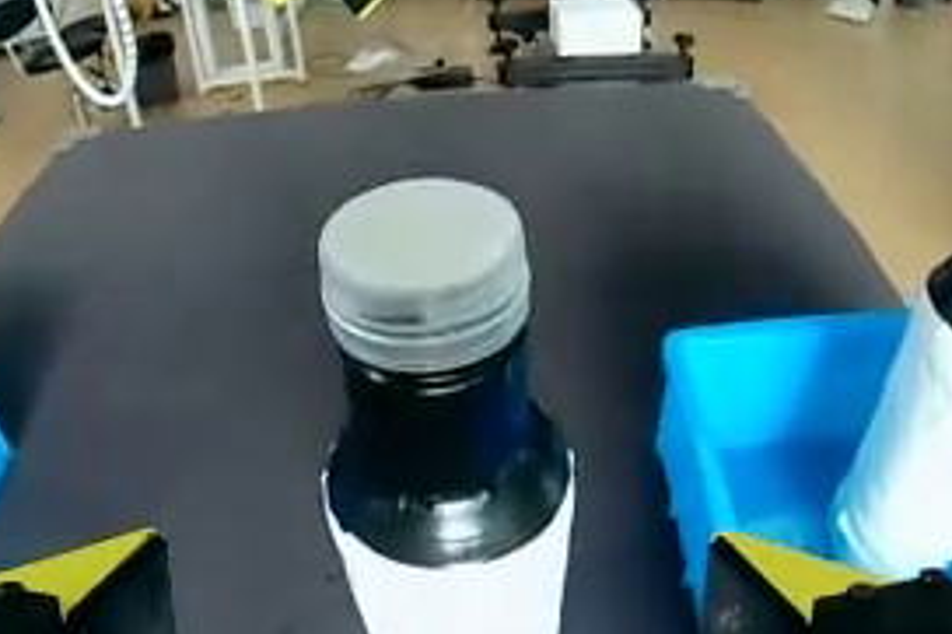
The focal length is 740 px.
Q1. What's the grasp width for the grey cap at (421, 257)? (Unit: millimeters) Number only.
A1. 38

Q2. What's the depth of the grey cap at (421, 257) in this frame? (Unit: millimeters) Number only.
A2. 133

